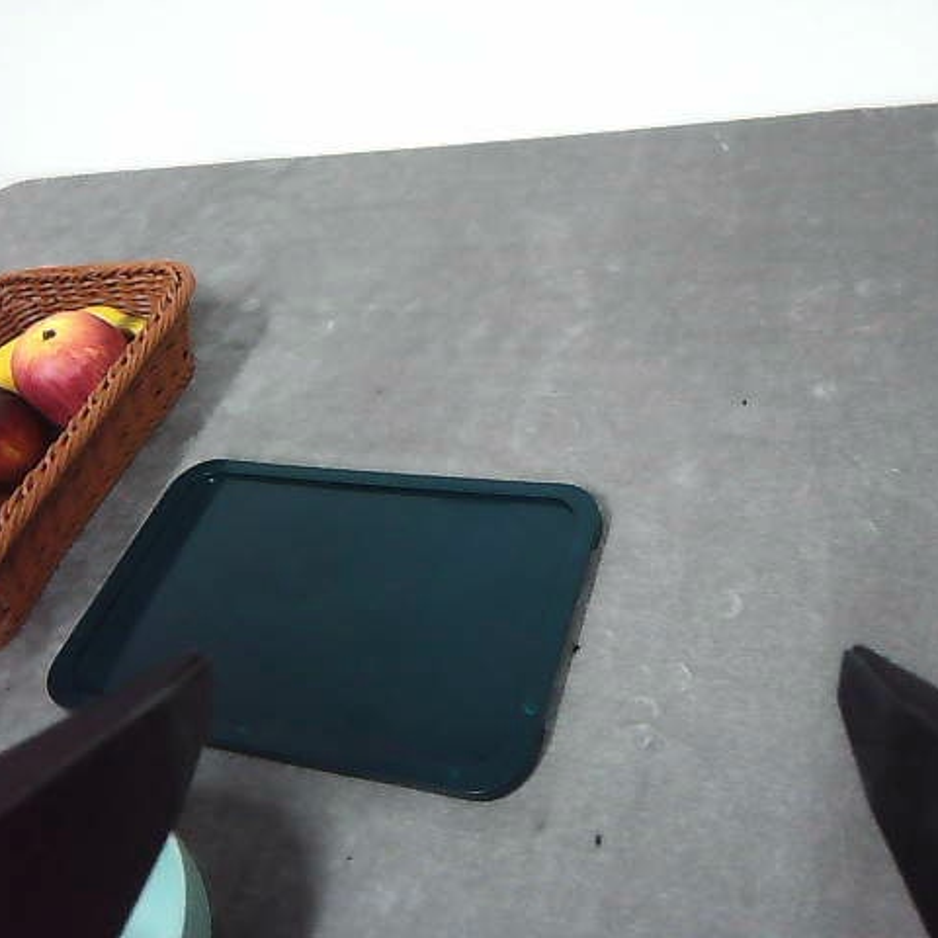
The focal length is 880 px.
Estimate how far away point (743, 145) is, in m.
0.63
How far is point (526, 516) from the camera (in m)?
0.45
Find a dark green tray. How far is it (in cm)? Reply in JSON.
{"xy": [382, 616], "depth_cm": 43.2}
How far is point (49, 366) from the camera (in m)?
0.52
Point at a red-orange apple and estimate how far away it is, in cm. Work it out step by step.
Pixel: (65, 352)
Edge pixels: (27, 402), (94, 315)
Size in the image = sqrt((94 - 27)^2 + (402 - 315)^2) = 110 px
True size: about 6.5 cm
Distance = focal length * true size / size in the image = 880 * 6.5 / 110 = 52.0 cm
